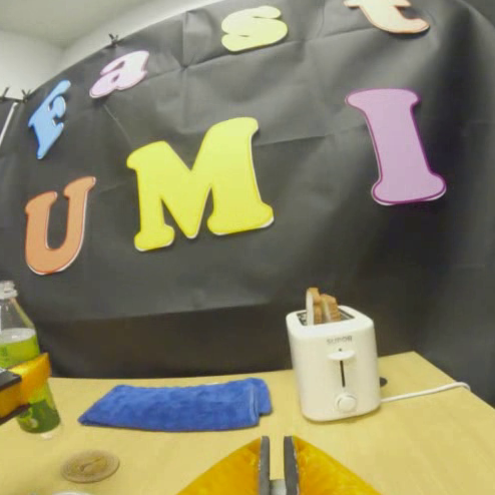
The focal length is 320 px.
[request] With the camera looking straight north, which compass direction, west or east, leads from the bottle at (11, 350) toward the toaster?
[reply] east
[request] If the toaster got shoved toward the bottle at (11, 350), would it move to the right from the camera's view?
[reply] no
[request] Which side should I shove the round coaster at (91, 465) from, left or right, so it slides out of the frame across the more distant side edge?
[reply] left
